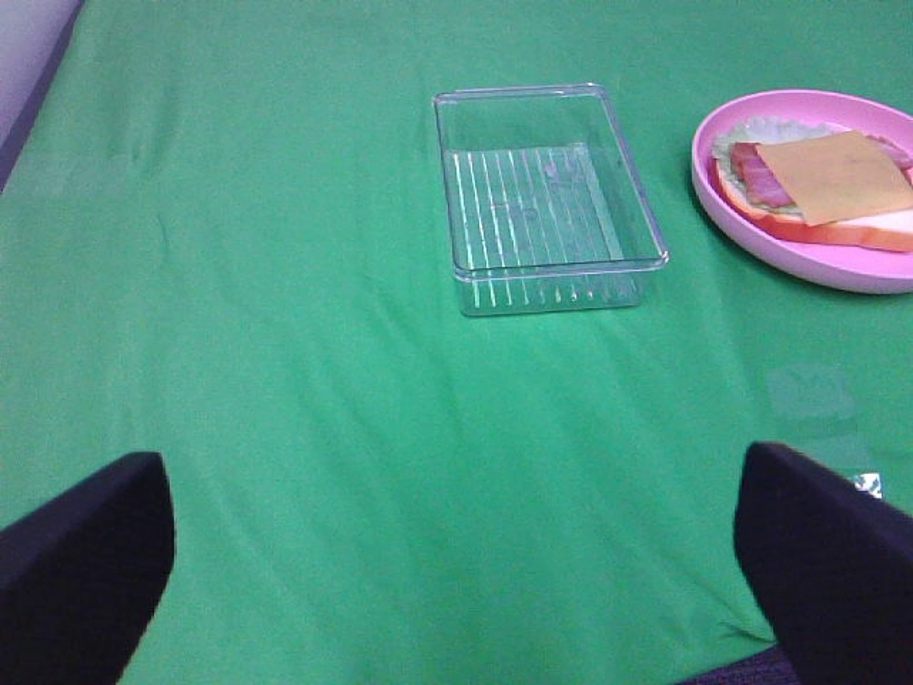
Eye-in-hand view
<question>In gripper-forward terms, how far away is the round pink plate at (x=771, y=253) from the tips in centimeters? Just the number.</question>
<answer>35.2</answer>
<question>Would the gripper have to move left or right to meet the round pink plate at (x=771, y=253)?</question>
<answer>right</answer>
